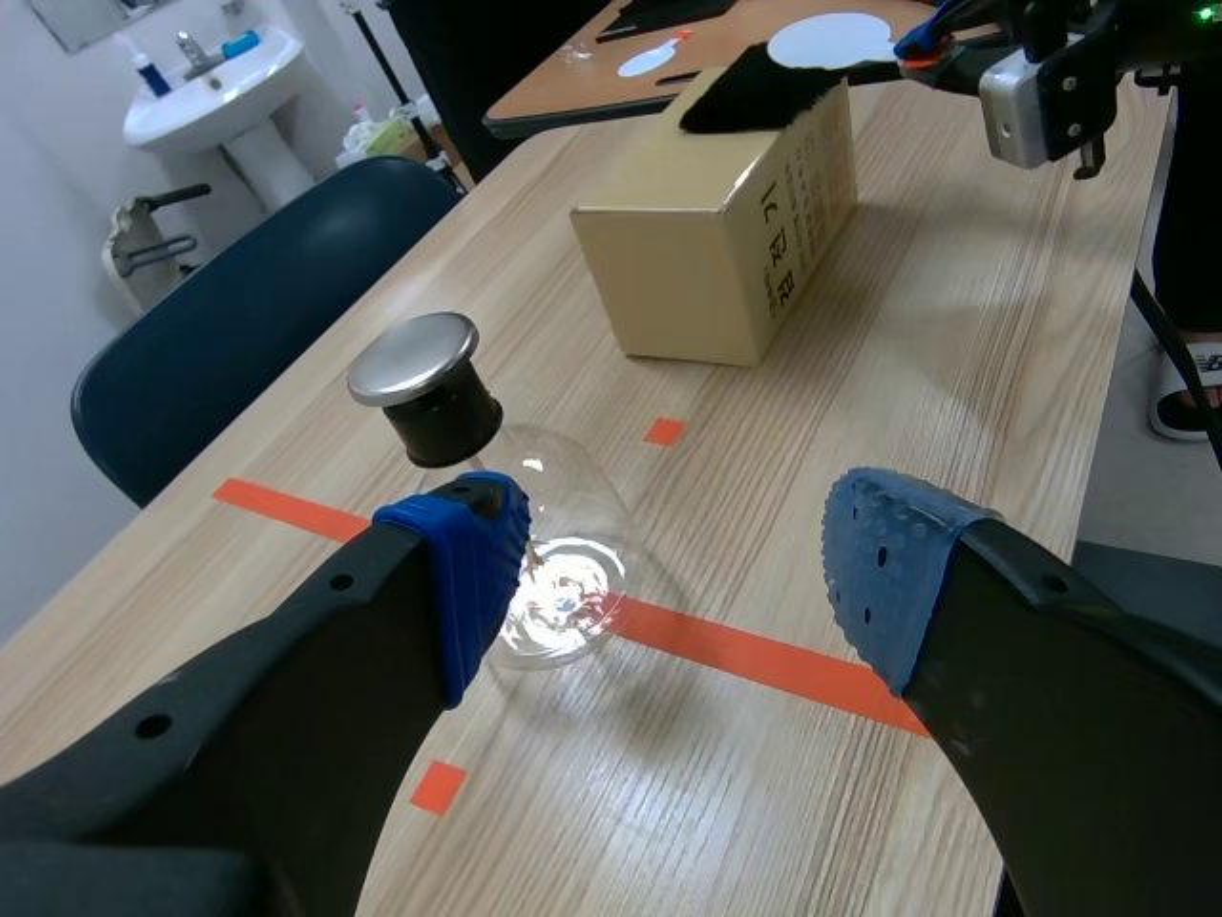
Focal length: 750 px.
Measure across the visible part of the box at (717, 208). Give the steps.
True size ≈ 13.4 cm
Edges: (627, 155), (816, 266)
Apparent size = sqrt((816 - 627)^2 + (266 - 155)^2) = 219 px
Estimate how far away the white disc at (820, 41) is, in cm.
44.4
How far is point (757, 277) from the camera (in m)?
0.408
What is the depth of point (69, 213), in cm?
215.2
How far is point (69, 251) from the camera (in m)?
2.055
